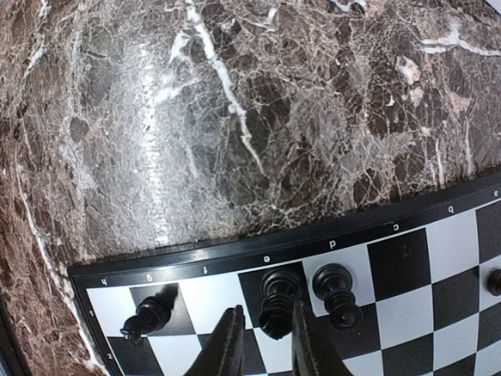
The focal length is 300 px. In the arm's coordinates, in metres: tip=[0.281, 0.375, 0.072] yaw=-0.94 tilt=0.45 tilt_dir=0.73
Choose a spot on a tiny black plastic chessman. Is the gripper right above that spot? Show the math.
Tiny black plastic chessman: pixel (332, 281)
Going straight down, the gripper lands at: (270, 293)
Offset right in the picture: about 0.027 m
Offset up in the picture: about 0.003 m
Picture right, in the arm's axes = (cos(yaw), sin(yaw)) = (cos(-0.94), sin(-0.94)) = (0.590, -0.808)
Picture up, in the arm's axes = (-sin(yaw), cos(yaw)) = (0.808, 0.590)
Move = offset right * picture right + offset up * picture up = 0.027 * (0.590, -0.808) + 0.003 * (0.808, 0.590) = (0.018, -0.020) m
Goal = tip + move = (0.281, 0.375) + (0.018, -0.020) = (0.299, 0.355) m
Length of the move = sqrt(0.018^2 + (-0.020)^2) = 0.027 m
Lined up (within 0.02 m)? 0.027 >= 0.02, so no
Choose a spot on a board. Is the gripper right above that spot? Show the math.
Board: pixel (421, 255)
Going straight down, the gripper lands at: (270, 293)
Offset right in the picture: about 0.074 m
Offset up in the picture: about 0.009 m
Picture right, in the arm's axes = (cos(yaw), sin(yaw)) = (cos(-0.94), sin(-0.94)) = (0.590, -0.808)
Picture up, in the arm's axes = (-sin(yaw), cos(yaw)) = (0.808, 0.590)
Move = offset right * picture right + offset up * picture up = 0.074 * (0.590, -0.808) + 0.009 * (0.808, 0.590) = (0.051, -0.054) m
Goal = tip + move = (0.281, 0.375) + (0.051, -0.054) = (0.332, 0.321) m
Length of the move = sqrt(0.051^2 + (-0.054)^2) = 0.074 m
Lined up (within 0.02 m)? 0.074 >= 0.02, so no
